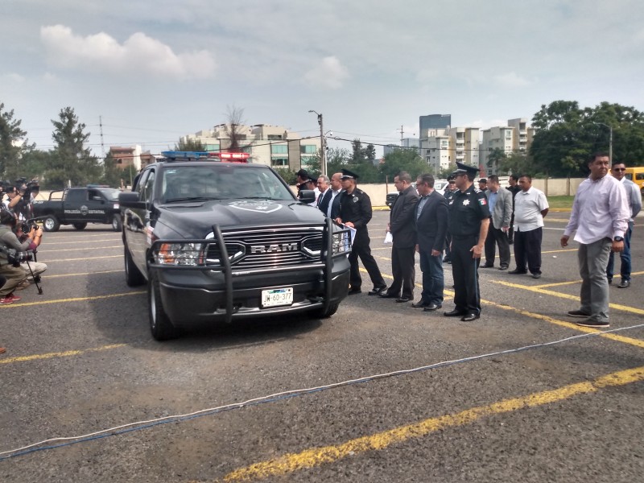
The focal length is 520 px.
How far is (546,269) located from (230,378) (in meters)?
7.33

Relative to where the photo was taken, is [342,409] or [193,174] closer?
[342,409]

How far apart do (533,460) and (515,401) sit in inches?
31.6

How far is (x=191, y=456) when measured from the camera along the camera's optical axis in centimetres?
305

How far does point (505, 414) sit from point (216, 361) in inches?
99.8

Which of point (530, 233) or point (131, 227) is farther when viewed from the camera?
point (530, 233)

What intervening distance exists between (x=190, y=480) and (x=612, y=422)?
267 cm

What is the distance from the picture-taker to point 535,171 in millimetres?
69500

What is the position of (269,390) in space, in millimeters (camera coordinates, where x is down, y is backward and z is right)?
(1156, -3988, -408)

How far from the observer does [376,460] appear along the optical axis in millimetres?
2961

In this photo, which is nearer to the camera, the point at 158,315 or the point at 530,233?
the point at 158,315

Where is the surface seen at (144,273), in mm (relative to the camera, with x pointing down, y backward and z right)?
(385, -6230, -2146)

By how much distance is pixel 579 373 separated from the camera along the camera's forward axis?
167 inches

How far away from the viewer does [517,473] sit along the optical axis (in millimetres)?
2789

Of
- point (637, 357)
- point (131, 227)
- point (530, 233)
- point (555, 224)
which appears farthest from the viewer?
point (555, 224)

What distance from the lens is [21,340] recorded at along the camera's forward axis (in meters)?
5.48

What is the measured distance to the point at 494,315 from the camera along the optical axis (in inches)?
244

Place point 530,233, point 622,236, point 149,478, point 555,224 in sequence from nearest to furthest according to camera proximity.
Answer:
1. point 149,478
2. point 622,236
3. point 530,233
4. point 555,224

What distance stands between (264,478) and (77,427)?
147cm

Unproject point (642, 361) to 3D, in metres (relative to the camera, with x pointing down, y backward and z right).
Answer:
(1.04, -4.47, 2.78)

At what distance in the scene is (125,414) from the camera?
11.9ft

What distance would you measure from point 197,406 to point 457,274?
3.59 m

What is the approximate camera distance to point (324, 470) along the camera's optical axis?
2865 millimetres
